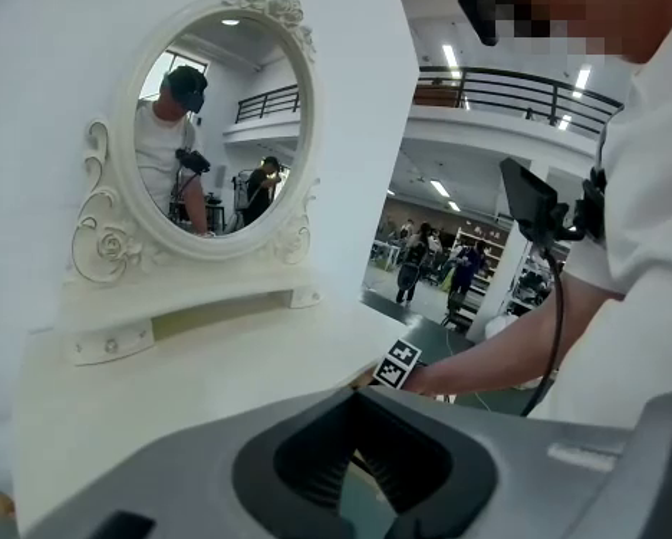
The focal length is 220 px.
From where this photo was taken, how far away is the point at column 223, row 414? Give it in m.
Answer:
Judging by eye, the point at column 223, row 414 is 0.289 m from the camera.
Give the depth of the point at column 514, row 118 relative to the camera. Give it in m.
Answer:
The point at column 514, row 118 has a depth from the camera of 2.150 m.
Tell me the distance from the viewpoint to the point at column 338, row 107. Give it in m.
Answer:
Along the camera's viewing axis, the point at column 338, row 107 is 0.700 m out.
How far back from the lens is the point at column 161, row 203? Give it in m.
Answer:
The z-distance from the camera to the point at column 161, row 203 is 0.405 m.
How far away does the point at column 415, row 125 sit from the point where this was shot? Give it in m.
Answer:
The depth at the point at column 415, row 125 is 3.046 m.
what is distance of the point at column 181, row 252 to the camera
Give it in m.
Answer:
The picture puts the point at column 181, row 252 at a depth of 0.454 m.
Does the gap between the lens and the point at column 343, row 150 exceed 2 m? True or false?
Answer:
False.
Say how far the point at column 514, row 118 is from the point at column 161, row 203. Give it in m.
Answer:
The straight-line distance between the point at column 514, row 118 and the point at column 161, row 203 is 3.894 m.
